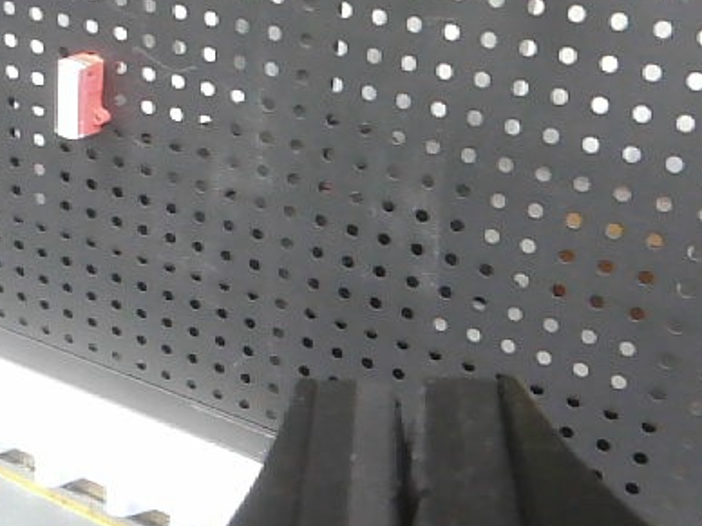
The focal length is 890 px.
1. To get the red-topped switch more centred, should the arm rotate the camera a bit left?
yes
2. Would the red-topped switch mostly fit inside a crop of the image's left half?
yes
